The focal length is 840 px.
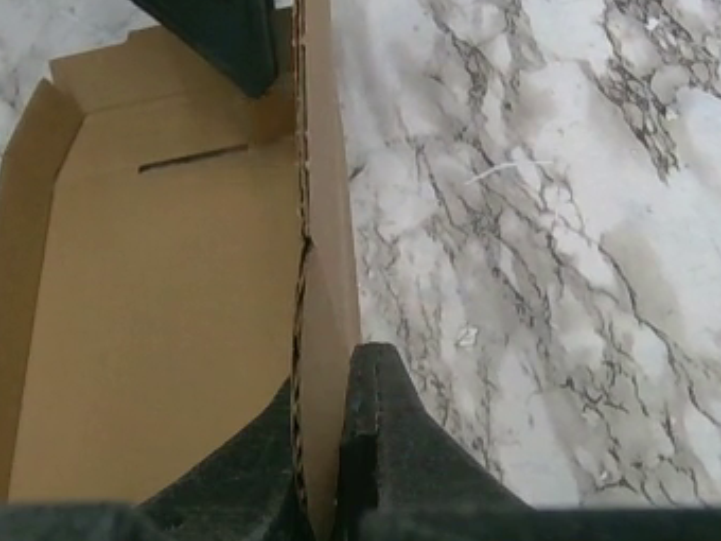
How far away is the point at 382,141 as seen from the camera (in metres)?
0.376

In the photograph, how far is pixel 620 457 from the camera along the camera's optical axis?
0.309 metres

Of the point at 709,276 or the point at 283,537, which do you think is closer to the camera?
the point at 283,537

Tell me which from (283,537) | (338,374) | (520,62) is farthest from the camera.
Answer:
(520,62)

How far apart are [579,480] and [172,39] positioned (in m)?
0.249

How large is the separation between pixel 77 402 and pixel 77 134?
130 mm

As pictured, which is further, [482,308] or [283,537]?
[482,308]

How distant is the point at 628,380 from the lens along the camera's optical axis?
0.322 meters

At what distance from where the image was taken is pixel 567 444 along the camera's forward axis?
31.1 cm

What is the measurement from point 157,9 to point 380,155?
0.115 meters

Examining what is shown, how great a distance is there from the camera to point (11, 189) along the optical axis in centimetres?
34.0

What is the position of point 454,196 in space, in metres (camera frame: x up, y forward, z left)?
(0.032, 0.362, -0.041)

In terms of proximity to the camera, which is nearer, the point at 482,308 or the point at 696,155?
the point at 482,308

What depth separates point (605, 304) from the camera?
1.104 feet

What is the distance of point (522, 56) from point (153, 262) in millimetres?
198

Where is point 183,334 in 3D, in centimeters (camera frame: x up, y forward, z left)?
(-2.4, 31.5, 6.6)

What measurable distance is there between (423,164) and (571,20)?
114mm

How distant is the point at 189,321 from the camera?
31.7 cm

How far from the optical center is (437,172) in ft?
1.205

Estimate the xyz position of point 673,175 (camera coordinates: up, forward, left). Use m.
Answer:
(0.042, 0.364, -0.138)

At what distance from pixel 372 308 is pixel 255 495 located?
0.258 meters

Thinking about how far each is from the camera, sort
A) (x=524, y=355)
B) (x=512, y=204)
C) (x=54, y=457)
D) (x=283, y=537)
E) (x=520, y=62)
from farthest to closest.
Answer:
(x=520, y=62)
(x=512, y=204)
(x=524, y=355)
(x=54, y=457)
(x=283, y=537)

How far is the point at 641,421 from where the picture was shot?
0.315 m
